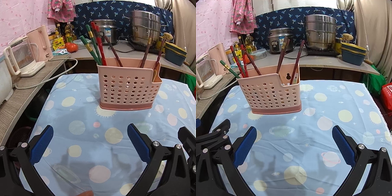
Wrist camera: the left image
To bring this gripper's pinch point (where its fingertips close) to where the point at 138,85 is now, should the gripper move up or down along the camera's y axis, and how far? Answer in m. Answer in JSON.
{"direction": "up", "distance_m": 0.068}

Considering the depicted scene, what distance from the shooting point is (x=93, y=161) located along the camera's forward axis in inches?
7.19

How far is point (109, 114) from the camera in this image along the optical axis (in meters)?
0.279

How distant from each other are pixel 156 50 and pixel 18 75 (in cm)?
102.7

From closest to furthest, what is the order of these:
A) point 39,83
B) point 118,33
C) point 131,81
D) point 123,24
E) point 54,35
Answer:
point 131,81, point 39,83, point 54,35, point 123,24, point 118,33

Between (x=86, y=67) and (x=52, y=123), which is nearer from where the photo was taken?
(x=52, y=123)

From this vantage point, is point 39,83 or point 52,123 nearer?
point 52,123

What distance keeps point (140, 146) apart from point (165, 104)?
30.3 centimetres

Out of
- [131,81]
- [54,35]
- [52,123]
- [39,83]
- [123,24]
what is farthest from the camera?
[123,24]

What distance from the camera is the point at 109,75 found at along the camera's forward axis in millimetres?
214

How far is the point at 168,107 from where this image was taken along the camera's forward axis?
0.276m

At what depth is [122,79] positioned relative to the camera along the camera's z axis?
0.215 metres

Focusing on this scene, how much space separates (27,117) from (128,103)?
59.8 centimetres

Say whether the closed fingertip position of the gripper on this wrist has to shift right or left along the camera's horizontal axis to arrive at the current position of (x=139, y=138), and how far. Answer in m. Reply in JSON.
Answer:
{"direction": "right", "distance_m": 0.055}

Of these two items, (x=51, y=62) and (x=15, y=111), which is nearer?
(x=15, y=111)

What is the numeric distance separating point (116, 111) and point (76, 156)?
6.96 inches

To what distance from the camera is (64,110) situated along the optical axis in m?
0.299

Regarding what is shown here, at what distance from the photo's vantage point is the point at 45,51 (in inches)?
18.18

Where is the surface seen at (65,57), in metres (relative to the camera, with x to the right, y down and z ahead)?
(-0.197, -0.250, 0.510)

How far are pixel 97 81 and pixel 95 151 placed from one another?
293 mm

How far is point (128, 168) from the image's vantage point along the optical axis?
163 mm

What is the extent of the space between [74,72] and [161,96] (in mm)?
699

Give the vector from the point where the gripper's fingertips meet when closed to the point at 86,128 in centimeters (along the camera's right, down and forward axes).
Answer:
(-1.8, 5.1, 11.9)

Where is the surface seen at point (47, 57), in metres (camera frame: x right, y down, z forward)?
(-0.322, -0.262, 0.496)

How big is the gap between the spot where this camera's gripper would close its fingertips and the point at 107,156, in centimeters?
12.7

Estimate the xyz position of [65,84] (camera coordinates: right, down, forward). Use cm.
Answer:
(-14.6, -6.1, 40.7)

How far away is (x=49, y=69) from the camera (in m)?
0.408
